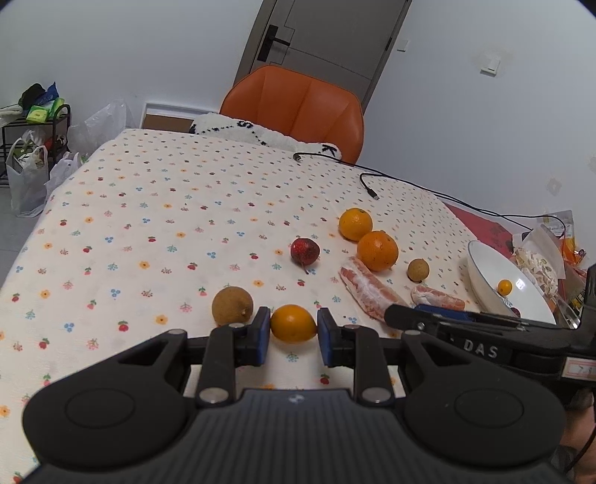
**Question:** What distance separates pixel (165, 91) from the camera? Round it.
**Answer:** Depth: 129 cm.

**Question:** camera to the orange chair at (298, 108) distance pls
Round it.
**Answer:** Somewhere near 88 cm.

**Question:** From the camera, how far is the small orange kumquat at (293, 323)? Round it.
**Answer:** Its depth is about 15 cm.

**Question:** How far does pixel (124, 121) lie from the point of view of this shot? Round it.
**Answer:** That's 114 cm.

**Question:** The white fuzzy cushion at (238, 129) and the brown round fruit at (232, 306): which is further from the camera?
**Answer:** The white fuzzy cushion is more distant.

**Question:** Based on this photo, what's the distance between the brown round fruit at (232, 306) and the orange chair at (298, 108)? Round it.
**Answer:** 89 cm or so.

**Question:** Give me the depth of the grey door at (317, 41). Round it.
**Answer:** The depth is 133 cm.

